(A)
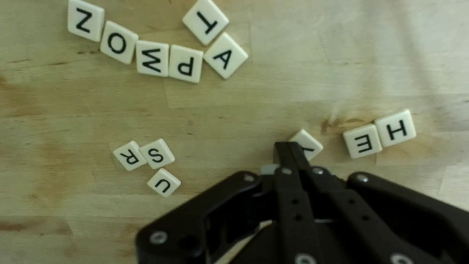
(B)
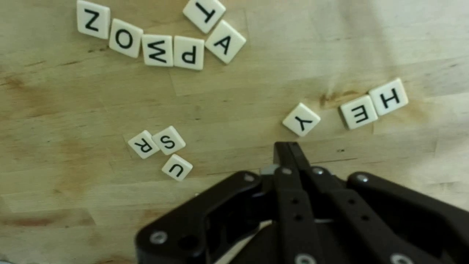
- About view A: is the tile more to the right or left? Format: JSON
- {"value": "left"}
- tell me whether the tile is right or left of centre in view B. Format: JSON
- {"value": "left"}
